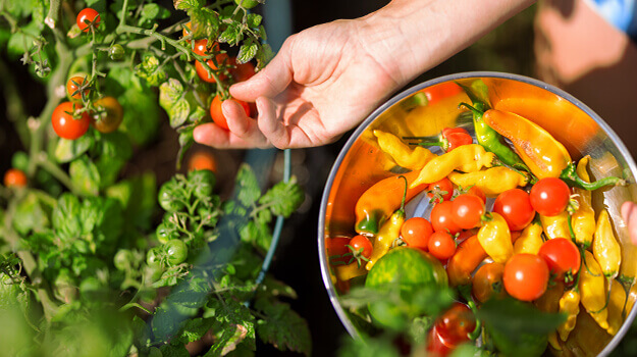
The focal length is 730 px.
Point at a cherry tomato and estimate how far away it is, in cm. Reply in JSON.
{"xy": [526, 276], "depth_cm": 42.8}
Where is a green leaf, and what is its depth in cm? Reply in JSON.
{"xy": [518, 318], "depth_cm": 38.7}
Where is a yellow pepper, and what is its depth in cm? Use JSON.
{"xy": [583, 209], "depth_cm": 46.7}
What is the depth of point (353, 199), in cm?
47.7
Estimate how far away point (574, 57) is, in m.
0.618
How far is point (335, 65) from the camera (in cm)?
48.3
